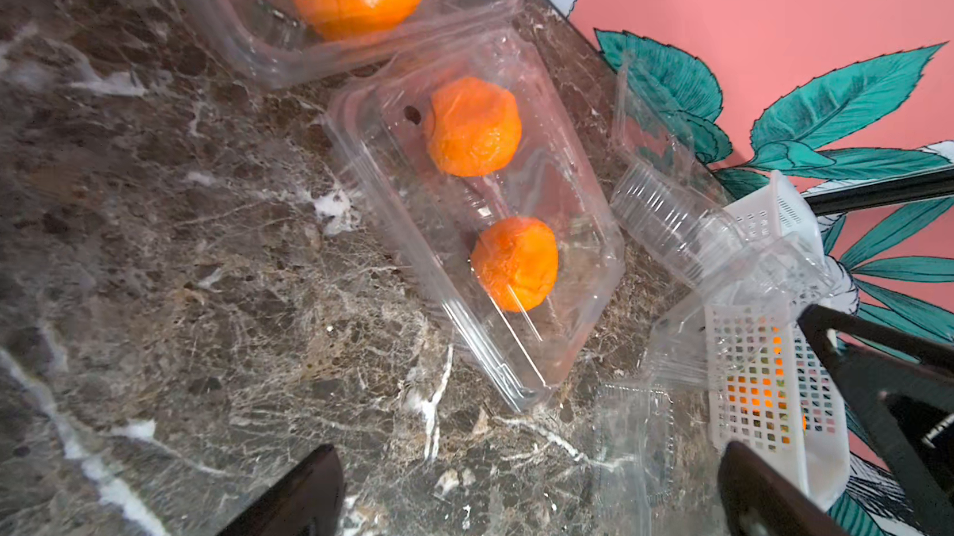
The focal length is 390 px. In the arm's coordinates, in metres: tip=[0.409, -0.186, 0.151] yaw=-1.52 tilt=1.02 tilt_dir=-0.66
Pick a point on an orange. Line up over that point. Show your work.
Orange: at (515, 260)
Going straight down, the gripper lands at: (322, 404)
Error right in the picture ≈ 0.083 m
Error up in the picture ≈ 0.072 m
Picture right, in the arm's axes = (cos(yaw), sin(yaw)) = (cos(-1.52), sin(-1.52)) = (0.051, -0.999)
Picture up, in the arm's axes = (-sin(yaw), cos(yaw)) = (0.999, 0.051)
Move = error right * picture right + error up * picture up = 0.083 * (0.051, -0.999) + 0.072 * (0.999, 0.051) = (0.076, -0.079) m
New position = tip + move = (0.409, -0.186) + (0.076, -0.079) = (0.485, -0.265) m
Distance to move = sqrt(0.076^2 + (-0.079)^2) = 0.110 m
Lined up before the move (within 0.02 m)? 0.110 >= 0.02, so no
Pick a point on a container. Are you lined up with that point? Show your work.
Container: at (435, 209)
Going straight down, the gripper lands at: (322, 404)
Error right in the picture ≈ 0.053 m
Error up in the picture ≈ 0.103 m
Picture right, in the arm's axes = (cos(yaw), sin(yaw)) = (cos(-1.52), sin(-1.52)) = (0.051, -0.999)
Picture up, in the arm's axes = (-sin(yaw), cos(yaw)) = (0.999, 0.051)
Move = error right * picture right + error up * picture up = 0.053 * (0.051, -0.999) + 0.103 * (0.999, 0.051) = (0.106, -0.048) m
New position = tip + move = (0.409, -0.186) + (0.106, -0.048) = (0.515, -0.234) m
Distance to move = sqrt(0.106^2 + (-0.048)^2) = 0.116 m
Lined up (within 0.02 m)? 0.116 >= 0.02, so no
